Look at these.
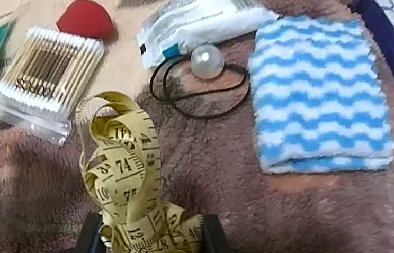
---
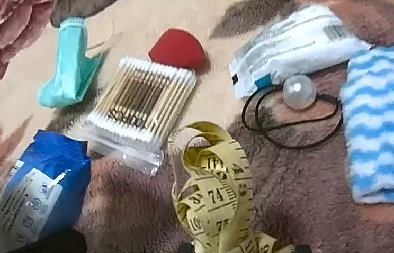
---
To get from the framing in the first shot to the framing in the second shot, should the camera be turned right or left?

left

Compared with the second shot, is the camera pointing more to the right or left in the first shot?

right

